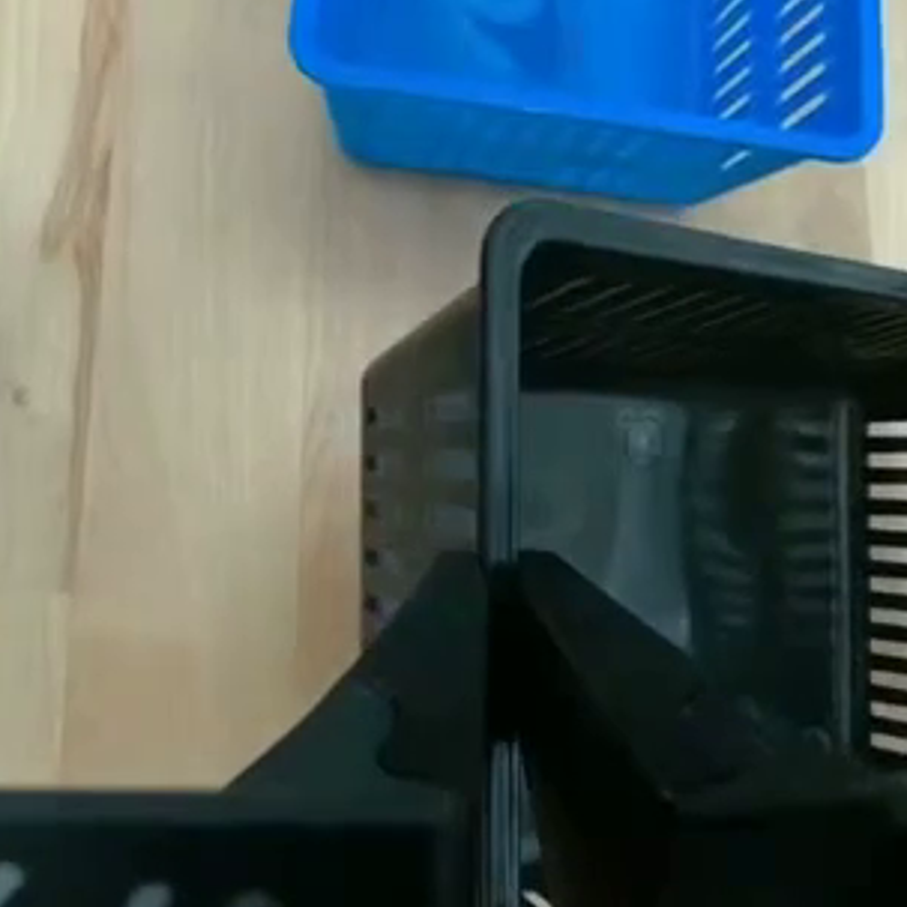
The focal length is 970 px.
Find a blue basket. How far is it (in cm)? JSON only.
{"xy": [576, 34], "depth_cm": 24.0}
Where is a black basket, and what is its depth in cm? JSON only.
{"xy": [800, 435], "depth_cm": 17.7}
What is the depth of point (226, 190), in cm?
22.3
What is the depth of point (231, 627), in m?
0.204
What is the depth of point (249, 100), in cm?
22.8
